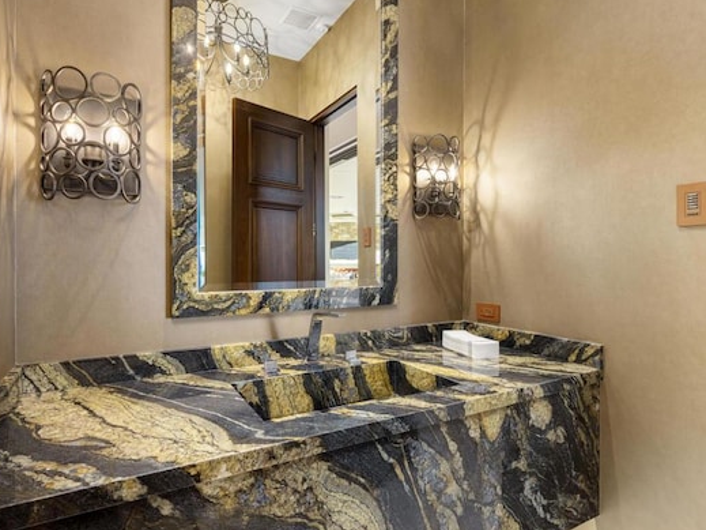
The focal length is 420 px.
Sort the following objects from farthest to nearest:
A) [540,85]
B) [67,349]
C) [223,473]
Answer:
1. [540,85]
2. [67,349]
3. [223,473]

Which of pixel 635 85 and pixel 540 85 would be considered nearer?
pixel 635 85

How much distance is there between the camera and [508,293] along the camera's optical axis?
1866 millimetres

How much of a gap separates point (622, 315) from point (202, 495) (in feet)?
4.62

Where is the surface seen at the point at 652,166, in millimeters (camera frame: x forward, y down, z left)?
(1403, -313, -951)

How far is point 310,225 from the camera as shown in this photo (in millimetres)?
1650

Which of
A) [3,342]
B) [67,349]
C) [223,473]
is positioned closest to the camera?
[223,473]

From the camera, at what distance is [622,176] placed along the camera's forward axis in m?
1.48

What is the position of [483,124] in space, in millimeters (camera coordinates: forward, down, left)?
(1973, -646, -596)

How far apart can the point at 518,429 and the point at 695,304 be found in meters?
0.63

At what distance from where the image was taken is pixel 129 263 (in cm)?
128

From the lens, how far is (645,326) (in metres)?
1.42

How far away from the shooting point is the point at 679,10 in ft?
4.38

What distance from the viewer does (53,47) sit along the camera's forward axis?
1.17 metres

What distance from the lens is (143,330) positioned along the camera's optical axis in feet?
4.29

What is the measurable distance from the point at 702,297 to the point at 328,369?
1.14 metres

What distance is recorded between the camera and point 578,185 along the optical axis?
1610 mm

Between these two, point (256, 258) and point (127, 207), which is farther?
point (256, 258)

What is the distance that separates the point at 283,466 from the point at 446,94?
1756 mm

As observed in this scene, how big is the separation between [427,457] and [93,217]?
3.85 ft

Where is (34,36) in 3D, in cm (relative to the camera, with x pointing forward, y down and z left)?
(114, -65, 91)

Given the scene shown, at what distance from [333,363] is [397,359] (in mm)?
253

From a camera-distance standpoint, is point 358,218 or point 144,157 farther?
point 358,218
